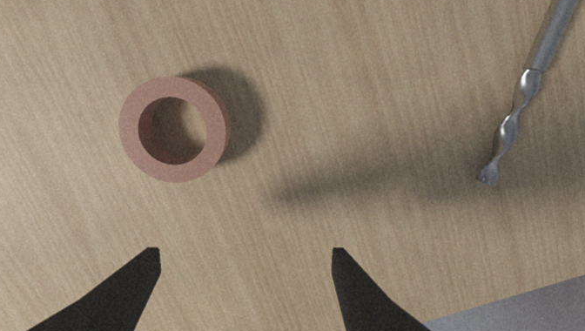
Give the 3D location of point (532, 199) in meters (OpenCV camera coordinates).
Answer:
(0.133, 0.019, 0.195)

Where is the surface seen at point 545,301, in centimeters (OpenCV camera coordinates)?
(70.5, 38.3, 98.1)

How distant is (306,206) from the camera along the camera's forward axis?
18.7 centimetres

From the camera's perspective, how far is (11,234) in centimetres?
18.0

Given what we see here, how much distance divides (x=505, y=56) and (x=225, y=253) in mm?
180

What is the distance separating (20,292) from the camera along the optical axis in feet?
0.62

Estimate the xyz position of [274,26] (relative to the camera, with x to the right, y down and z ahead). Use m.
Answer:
(-0.009, -0.067, 0.163)

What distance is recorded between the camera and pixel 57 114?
166 mm

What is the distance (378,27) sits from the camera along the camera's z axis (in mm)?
166

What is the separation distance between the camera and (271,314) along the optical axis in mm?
203

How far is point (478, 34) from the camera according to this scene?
0.17 m

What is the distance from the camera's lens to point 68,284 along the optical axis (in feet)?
0.62

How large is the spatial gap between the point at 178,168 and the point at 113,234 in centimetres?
6.6

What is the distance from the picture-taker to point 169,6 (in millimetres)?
157

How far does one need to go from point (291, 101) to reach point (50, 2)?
0.406 feet

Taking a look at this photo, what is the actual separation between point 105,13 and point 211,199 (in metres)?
0.10
